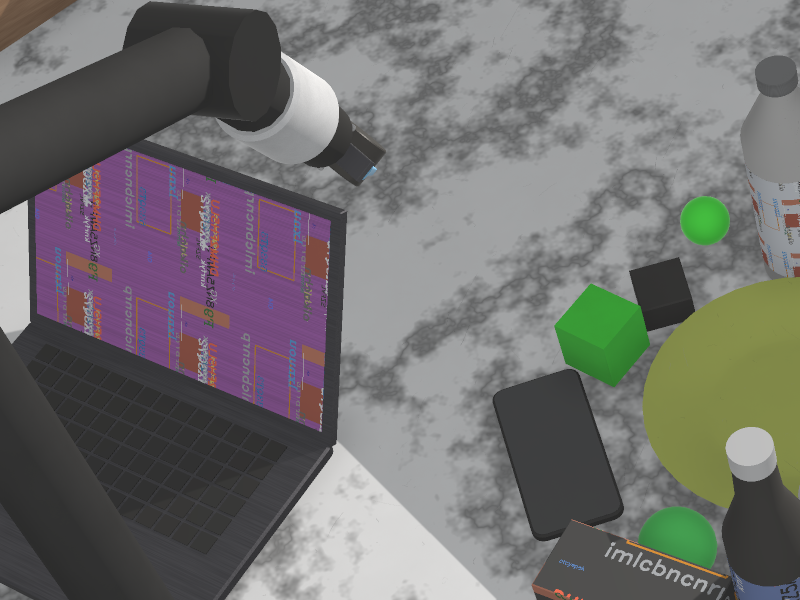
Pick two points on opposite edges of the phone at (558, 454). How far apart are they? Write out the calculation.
Real span ≈ 7.1 cm
Edge pixels: (512, 468), (601, 441)
Span in pixels = √((601 - 512)² + (468 - 441)²) = 93 px
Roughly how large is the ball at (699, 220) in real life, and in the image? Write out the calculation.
Real span ≈ 3.9 cm
Edge pixels: (680, 220), (729, 220)
Span in pixels = 729 - 680 = 49 px
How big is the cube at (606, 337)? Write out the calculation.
Real span ≈ 6.6 cm
Edge pixels: (570, 307), (635, 361)
Span in pixels = √((635 - 570)² + (361 - 307)²) = 85 px
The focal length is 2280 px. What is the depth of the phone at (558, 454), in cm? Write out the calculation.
Distance = focal length × real span / span in pixels = 2280 × 7.1 / 93 = 174.1 cm
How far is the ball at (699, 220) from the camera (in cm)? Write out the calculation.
Distance = focal length × real span / span in pixels = 2280 × 3.9 / 49 = 181.5 cm
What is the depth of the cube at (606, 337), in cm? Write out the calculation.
Distance = focal length × real span / span in pixels = 2280 × 6.6 / 85 = 177.0 cm
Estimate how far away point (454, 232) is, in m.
1.923
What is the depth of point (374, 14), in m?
2.123
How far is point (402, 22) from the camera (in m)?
2.107
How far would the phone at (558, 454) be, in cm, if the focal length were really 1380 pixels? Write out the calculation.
Distance = focal length × real span / span in pixels = 1380 × 7.1 / 93 = 105.4 cm
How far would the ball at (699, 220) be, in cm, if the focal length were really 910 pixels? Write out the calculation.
Distance = focal length × real span / span in pixels = 910 × 3.9 / 49 = 72.4 cm
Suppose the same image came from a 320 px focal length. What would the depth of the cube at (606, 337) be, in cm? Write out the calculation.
Distance = focal length × real span / span in pixels = 320 × 6.6 / 85 = 24.8 cm
